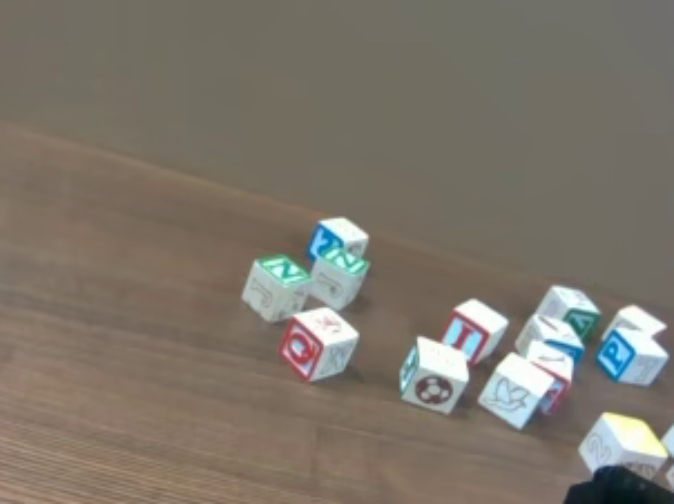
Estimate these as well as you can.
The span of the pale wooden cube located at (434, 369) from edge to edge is 3.7 centimetres.
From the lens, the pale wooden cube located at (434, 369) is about 41.9 centimetres away.
